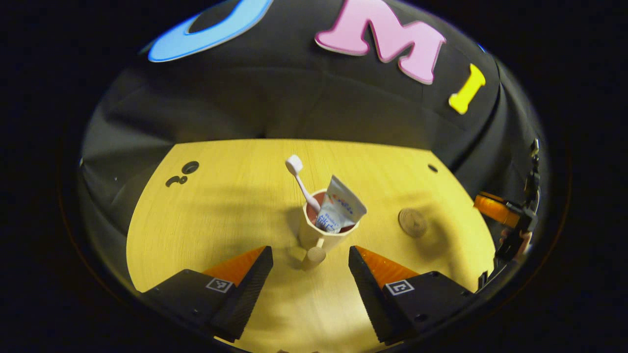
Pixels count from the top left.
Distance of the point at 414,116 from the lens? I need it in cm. 39.5cm
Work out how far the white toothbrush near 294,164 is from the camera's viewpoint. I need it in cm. 16.1cm
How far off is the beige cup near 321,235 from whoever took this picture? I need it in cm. 15.9cm
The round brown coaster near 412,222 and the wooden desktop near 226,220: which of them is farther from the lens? The round brown coaster
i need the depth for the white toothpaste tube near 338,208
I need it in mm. 157mm
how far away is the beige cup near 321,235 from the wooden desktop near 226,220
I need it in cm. 18.2cm
